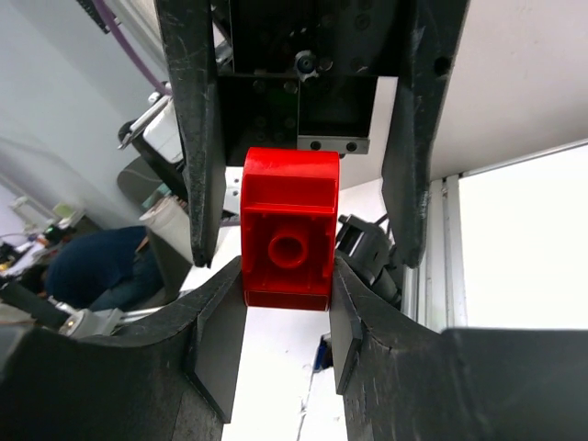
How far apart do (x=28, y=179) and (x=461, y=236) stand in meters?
2.952

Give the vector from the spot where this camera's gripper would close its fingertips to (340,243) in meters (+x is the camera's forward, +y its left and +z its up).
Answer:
(0.304, -0.054, -0.012)

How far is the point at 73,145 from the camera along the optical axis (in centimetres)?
233.9

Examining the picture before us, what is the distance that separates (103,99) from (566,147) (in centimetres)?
249.4

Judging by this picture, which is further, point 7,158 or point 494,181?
point 7,158

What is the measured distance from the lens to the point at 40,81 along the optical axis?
2.129m

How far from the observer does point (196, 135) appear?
0.137 metres

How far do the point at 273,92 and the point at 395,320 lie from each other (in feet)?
0.393

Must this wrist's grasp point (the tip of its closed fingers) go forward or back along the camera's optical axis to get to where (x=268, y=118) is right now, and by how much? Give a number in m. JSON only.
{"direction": "forward", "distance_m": 0.022}

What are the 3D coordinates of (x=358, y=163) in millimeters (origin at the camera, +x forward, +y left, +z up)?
(747, -117, 111)

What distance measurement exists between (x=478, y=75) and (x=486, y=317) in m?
0.377

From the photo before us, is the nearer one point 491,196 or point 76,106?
point 491,196

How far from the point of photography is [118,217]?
8.587ft

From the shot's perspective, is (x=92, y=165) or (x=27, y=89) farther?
(x=92, y=165)

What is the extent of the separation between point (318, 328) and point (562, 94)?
532 mm

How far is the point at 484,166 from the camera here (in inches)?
26.34

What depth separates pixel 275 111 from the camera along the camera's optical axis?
6.66 inches

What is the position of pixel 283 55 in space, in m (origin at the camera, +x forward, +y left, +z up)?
(0.156, 0.008, 0.070)

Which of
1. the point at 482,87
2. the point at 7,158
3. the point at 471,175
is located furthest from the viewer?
the point at 7,158

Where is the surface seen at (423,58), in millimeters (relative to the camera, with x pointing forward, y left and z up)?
(139, -47, 62)

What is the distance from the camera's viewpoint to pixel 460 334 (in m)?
0.035

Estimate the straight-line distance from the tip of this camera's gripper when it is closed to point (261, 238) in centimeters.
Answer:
2.8

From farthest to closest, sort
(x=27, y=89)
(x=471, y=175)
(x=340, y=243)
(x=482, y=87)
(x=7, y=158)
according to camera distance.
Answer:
(x=7, y=158) > (x=27, y=89) > (x=471, y=175) > (x=482, y=87) > (x=340, y=243)

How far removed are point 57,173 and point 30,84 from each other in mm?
580

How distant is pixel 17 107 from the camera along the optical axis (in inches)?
84.60

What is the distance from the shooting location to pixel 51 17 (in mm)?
2027

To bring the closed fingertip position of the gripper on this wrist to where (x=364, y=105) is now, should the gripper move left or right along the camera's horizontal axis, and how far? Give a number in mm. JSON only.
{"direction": "right", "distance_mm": 38}
